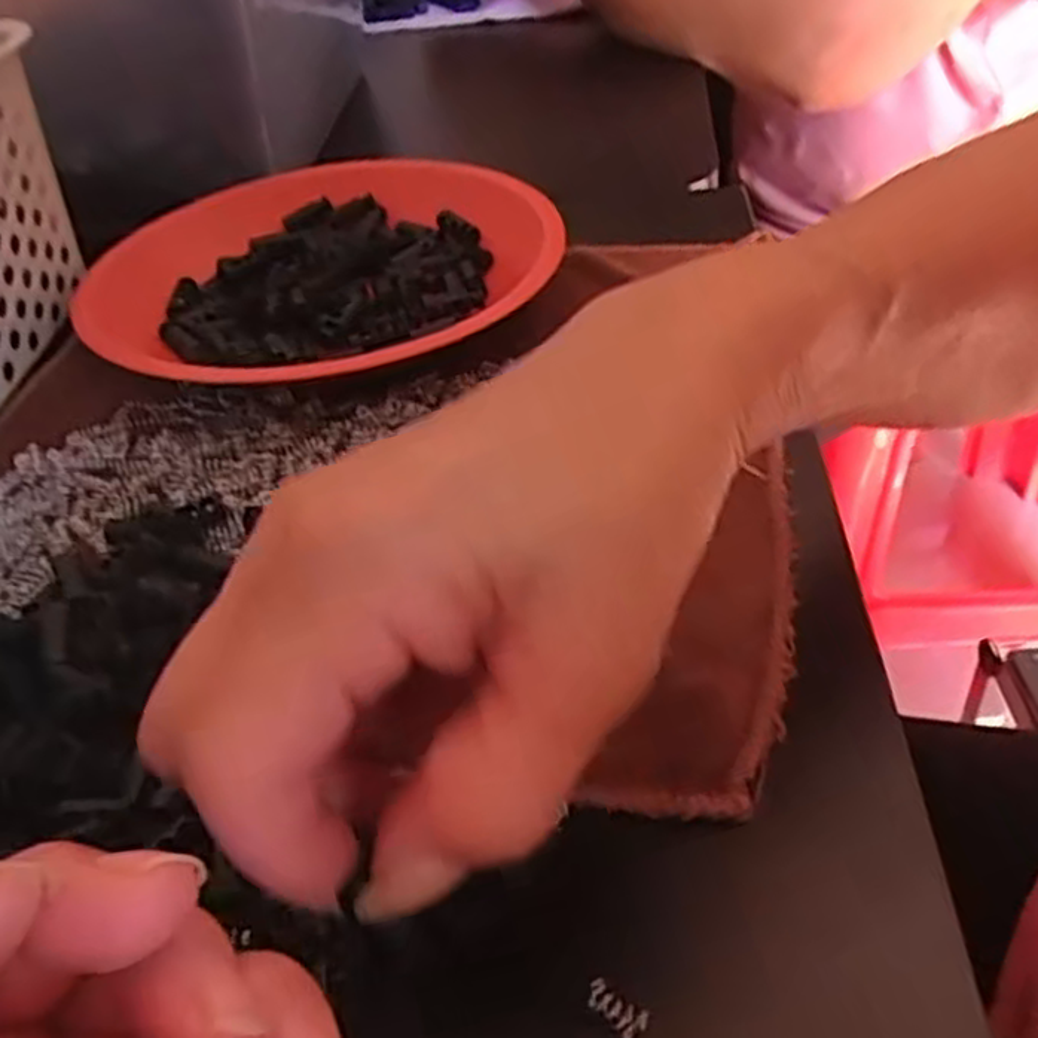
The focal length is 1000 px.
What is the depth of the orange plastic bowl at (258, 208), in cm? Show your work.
Edge pixels: (71, 323), (564, 224)
Physical span ≈ 21.3 cm
Span in pixels = √((564 − 71)² + (323 − 224)²) = 503 px
Depth = focal length × physical span / span in pixels = 1000 × 21.3 / 503 = 42.3 cm
